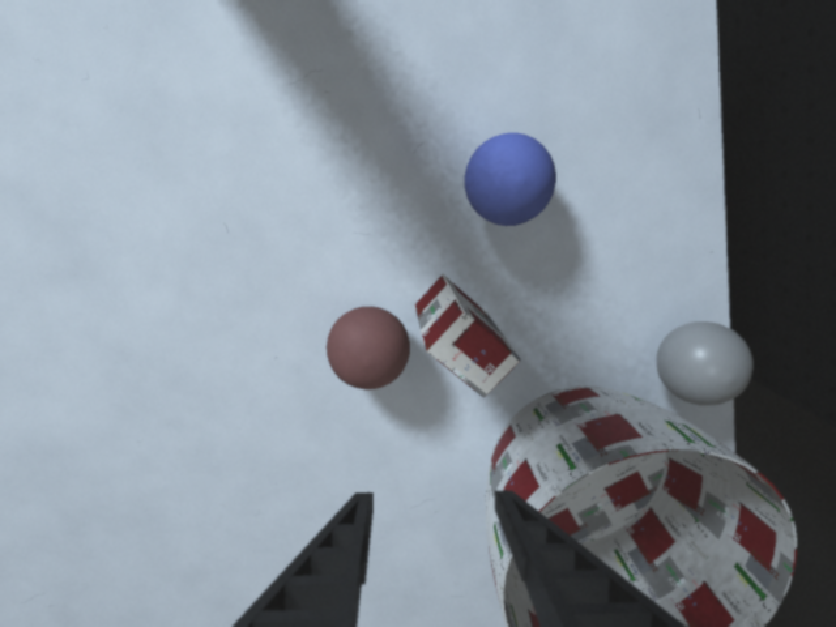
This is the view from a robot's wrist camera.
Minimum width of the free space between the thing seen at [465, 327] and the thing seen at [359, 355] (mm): 11
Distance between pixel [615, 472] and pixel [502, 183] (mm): 263
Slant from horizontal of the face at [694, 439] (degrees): 89
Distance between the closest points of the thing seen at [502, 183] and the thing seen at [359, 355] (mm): 86
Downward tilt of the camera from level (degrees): 73
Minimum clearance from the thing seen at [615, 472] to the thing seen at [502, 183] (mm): 128
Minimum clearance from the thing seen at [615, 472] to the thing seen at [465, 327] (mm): 59
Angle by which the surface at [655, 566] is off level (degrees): 80
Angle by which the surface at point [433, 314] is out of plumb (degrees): 0
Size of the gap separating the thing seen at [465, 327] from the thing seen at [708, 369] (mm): 125
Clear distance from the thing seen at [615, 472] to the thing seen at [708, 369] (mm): 13
